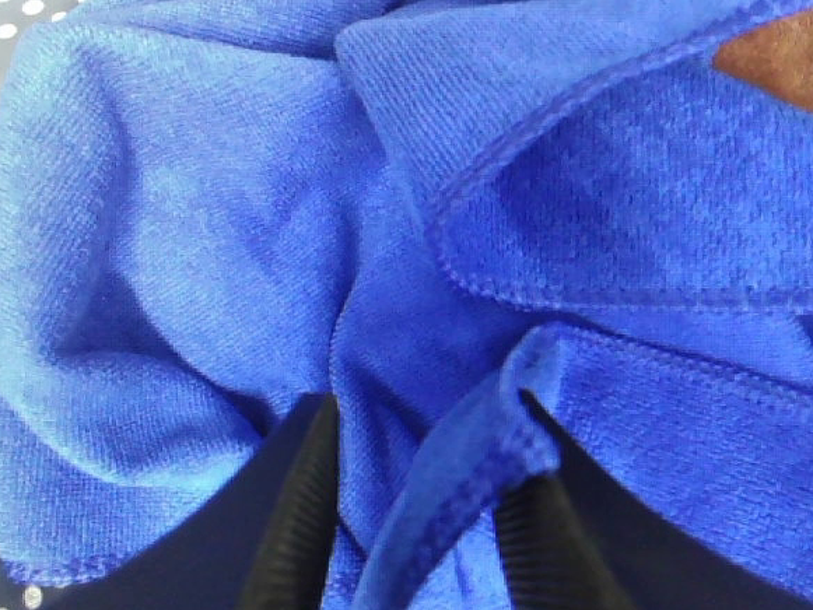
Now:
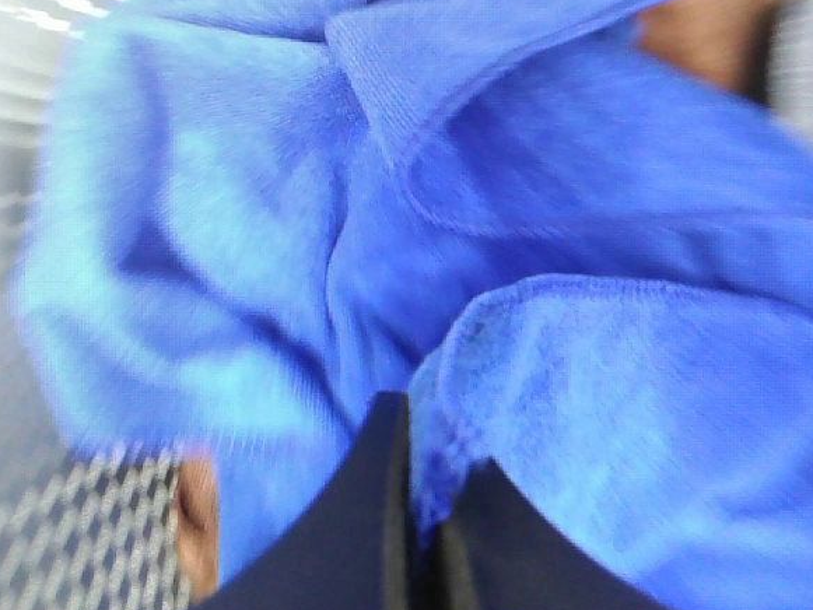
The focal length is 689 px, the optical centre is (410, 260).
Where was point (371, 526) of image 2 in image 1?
on the gripper
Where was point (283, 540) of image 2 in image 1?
on the gripper
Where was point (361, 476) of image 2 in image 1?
on the gripper
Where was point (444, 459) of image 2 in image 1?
on the gripper
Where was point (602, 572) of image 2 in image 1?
on the gripper
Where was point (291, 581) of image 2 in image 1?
on the gripper
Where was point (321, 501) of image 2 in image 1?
on the gripper
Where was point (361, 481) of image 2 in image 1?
on the gripper
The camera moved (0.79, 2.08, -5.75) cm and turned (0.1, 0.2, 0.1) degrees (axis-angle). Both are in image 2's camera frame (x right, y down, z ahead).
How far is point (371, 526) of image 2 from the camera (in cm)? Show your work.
In image 1: it moves with the camera, so can't triangulate
Estimated depth ≈ 7.7 cm
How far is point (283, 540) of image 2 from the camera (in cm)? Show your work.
In image 1: it moves with the camera, so can't triangulate
Estimated depth ≈ 7.4 cm
